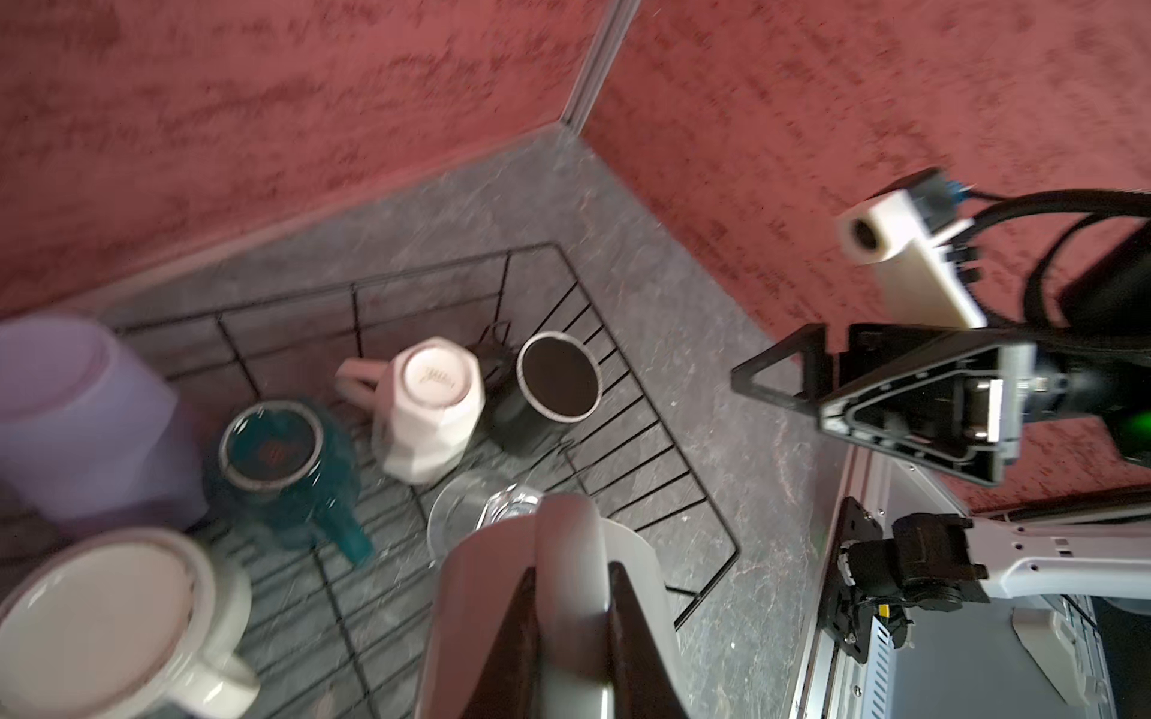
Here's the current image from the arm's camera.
### I'm about to grab the black ceramic mug. How wide is it?
roughly 65 millimetres

### What would a ruler say the black ceramic mug is, lengthwise?
Maybe 118 millimetres.

### For this photo, is the black ceramic mug or the teal cup closer to the camera?
The teal cup is nearer the lens.

